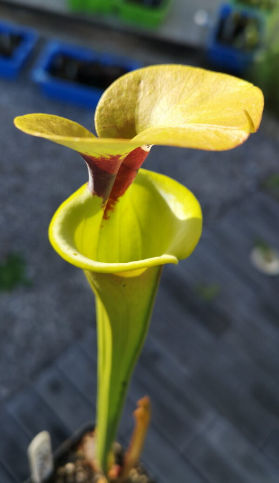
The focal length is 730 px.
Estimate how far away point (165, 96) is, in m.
0.454
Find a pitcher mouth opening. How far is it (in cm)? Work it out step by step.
Position in the image: (129, 227)
Edges: (50, 240), (201, 214)
Apparent size = √((201 - 50)² + (240 - 214)²) = 153 px
Actual size ≈ 10.5 cm
Depth = focal length × actual size / apparent size = 730 × 10.5 / 153 = 50.1 cm
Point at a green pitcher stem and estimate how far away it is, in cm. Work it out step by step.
Position in the image: (119, 343)
Edges: (101, 467), (129, 272)
Apparent size = √((129 - 101)² + (467 - 272)²) = 197 px
Actual size ≈ 14.5 cm
Depth = focal length × actual size / apparent size = 730 × 14.5 / 197 = 53.7 cm
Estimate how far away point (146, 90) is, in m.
0.461
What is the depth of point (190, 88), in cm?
44.4
